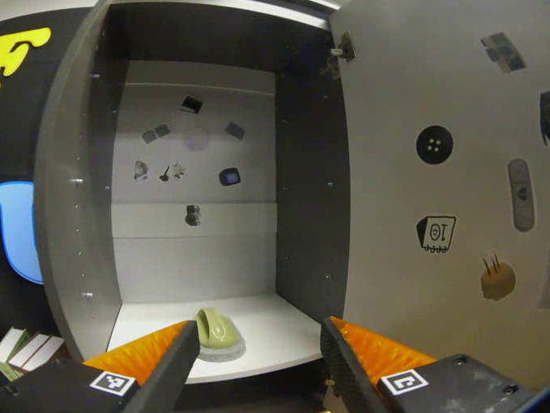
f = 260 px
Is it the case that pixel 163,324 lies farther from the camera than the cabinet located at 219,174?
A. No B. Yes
A
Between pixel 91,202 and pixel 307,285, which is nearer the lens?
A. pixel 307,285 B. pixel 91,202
B
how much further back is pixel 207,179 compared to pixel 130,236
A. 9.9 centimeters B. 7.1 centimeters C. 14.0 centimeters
B
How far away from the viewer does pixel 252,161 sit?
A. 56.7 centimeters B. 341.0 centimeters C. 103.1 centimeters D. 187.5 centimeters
A
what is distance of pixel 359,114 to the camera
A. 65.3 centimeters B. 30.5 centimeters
B
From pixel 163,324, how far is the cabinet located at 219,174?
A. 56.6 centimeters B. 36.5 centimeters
B
